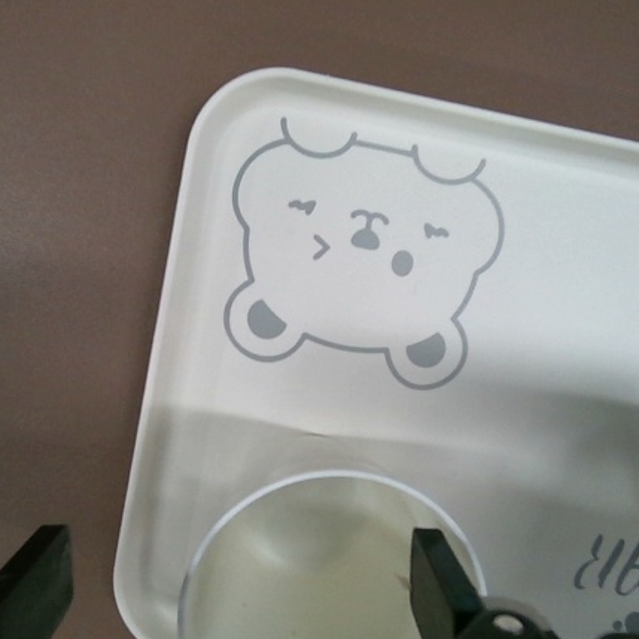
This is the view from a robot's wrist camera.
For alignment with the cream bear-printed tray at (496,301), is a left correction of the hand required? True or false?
False.
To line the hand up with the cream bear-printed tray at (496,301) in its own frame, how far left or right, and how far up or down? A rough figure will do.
Shift 9 centimeters to the right and 7 centimeters up.
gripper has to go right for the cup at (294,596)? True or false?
True.
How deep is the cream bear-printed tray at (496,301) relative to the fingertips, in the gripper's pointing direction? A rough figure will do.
Looks like 7 centimeters.
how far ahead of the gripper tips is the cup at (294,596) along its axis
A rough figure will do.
Around 4 centimeters to go.
